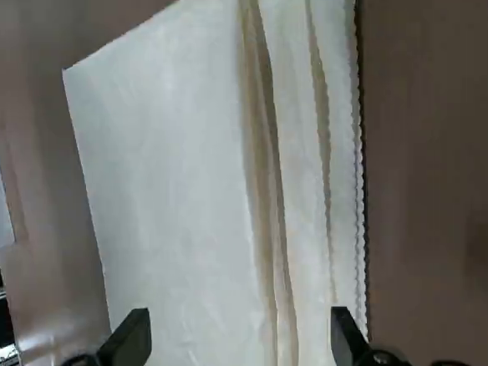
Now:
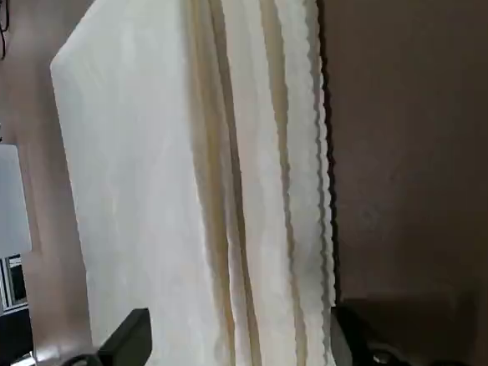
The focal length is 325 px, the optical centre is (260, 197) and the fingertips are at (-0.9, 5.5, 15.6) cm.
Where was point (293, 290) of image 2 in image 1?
[331, 286]
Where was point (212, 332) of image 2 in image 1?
[258, 316]
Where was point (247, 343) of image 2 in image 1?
[289, 327]
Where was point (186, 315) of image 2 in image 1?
[227, 303]
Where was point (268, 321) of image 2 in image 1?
[309, 310]
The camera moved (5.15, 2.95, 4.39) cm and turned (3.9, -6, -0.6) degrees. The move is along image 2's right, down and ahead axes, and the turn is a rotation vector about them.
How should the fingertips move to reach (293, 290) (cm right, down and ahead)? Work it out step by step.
Same point in image 1: (331, 286)
Lens distortion: small
Without the rotation = (331, 286) rotated by (-3.9, 6, 0.6) degrees = (369, 314)
Parallax in x = 369 - 293 = 76 px
Pixels from centre = 369 - 260 = 109 px
Depth = (focal length * move right - pixels from centre * move ahead) / parallax = (325 * 5.15 - 109 * 4.39) / 76 = (1673.75 - 478.51) / 76 = 1195.24 / 76 = 15.7 cm
Right of the camera = (x - centre x) * depth / focal length = (293 - 260) * 15.7 / 325 = 1.6 cm
Down from the camera = (y - centre y) * depth / focal length = (290 - 197) * 15.7 / 325 = 4.5 cm
Offset = (right, down, depth) - fingertips = (1.6, 4.5, 15.7) - (-0.9, 5.5, 15.6) = (2.5, -1.0, 0.1) cm
Would the fingertips close on that exact spot? maybe
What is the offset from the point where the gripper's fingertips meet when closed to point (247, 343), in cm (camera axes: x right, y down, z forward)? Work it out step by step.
Same point in image 1: (289, 327)
Lens distortion: small
Without the rotation = (289, 327) rotated by (-3.9, 6, 0.6) degrees = (324, 356)
Parallax in x = 324 - 247 = 77 px
Pixels from centre = 324 - 260 = 64 px
Depth = (focal length * move right - pixels from centre * move ahead) / parallax = (325 * 5.15 - 64 * 4.39) / 77 = (1673.75 - 280.96) / 77 = 1392.79 / 77 = 18.1 cm
Right of the camera = (x - centre x) * depth / focal length = (247 - 260) * 18.1 / 325 = -0.7 cm
Down from the camera = (y - centre y) * depth / focal length = (343 - 197) * 18.1 / 325 = 8.1 cm
Offset = (right, down, depth) - fingertips = (-0.7, 8.1, 18.1) - (-0.9, 5.5, 15.6) = (0.2, 2.6, 2.5) cm
Would the fingertips close on that exact spot? no
